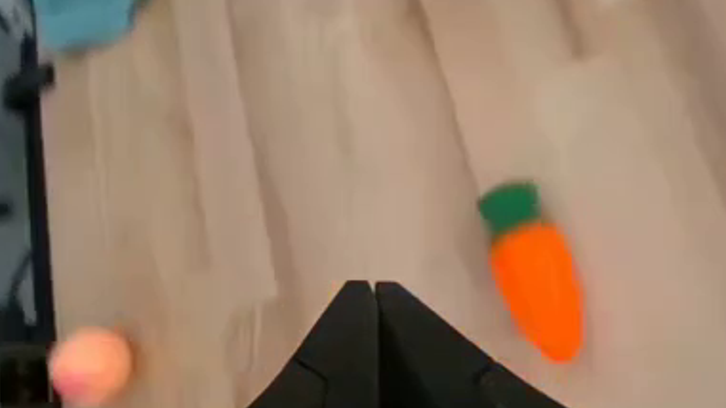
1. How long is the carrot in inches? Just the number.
3.6
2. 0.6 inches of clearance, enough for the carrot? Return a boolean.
False
